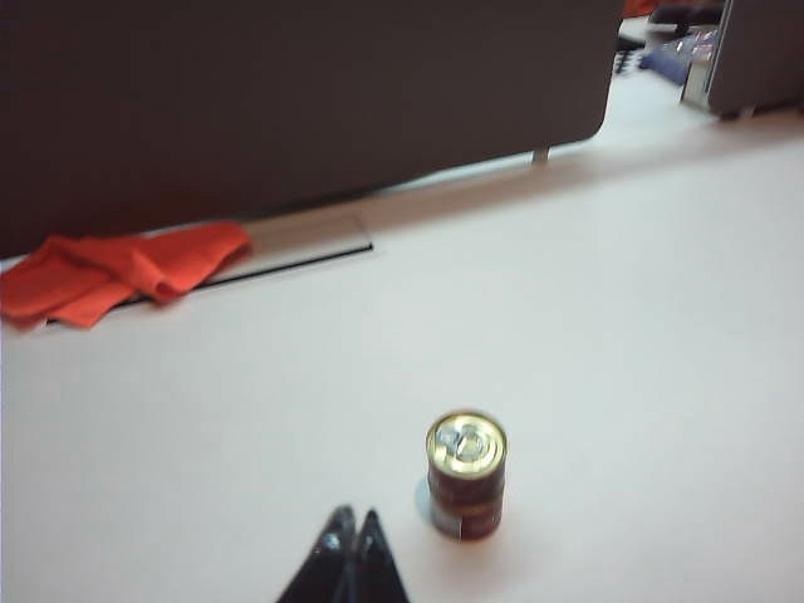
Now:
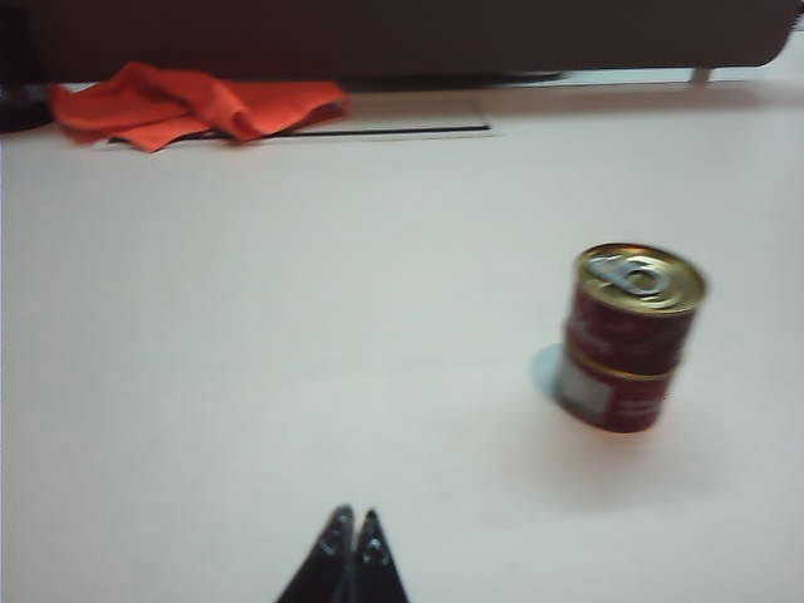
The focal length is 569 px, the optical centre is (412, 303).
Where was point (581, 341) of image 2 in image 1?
[437, 492]
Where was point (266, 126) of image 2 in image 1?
[185, 284]
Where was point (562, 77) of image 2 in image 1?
[430, 176]
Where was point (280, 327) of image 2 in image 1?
[228, 496]
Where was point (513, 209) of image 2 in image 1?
[396, 338]
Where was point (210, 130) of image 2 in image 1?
[135, 292]
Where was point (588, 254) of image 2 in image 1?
[436, 426]
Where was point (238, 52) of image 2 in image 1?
[146, 211]
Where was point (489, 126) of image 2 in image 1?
[372, 244]
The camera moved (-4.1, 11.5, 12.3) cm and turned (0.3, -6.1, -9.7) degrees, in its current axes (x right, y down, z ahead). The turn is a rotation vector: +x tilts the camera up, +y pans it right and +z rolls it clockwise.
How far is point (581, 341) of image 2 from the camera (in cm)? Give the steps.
Same point in image 1: (437, 492)
Lens distortion: small
Corrected for the turn = (437, 492) rotated by (-0.3, 6.1, 9.7) degrees = (465, 503)
Parallax in y = 503 - 341 = 162 px
Pixels from centre = 503 - 303 = 200 px
Depth = (focal length * move down - pixels from centre * move ahead) / parallax = (569 * 11.5 - 200 * 12.3) / 162 = (6543.5 - 2460) / 162 = 4083.5 / 162 = 25.2 cm
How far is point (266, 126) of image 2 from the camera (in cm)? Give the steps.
Same point in image 1: (185, 284)
Lens distortion: small
Corrected for the turn = (185, 284) rotated by (-0.3, 6.1, 9.7) degrees = (258, 256)
Parallax in y = 256 - 126 = 130 px
Pixels from centre = 256 - 303 = -47 px
Depth = (focal length * move down - pixels from centre * move ahead) / parallax = (569 * 11.5 - (-47) * 12.3) / 130 = (6543.5 - (-578.1)) / 130 = 7121.6 / 130 = 54.8 cm
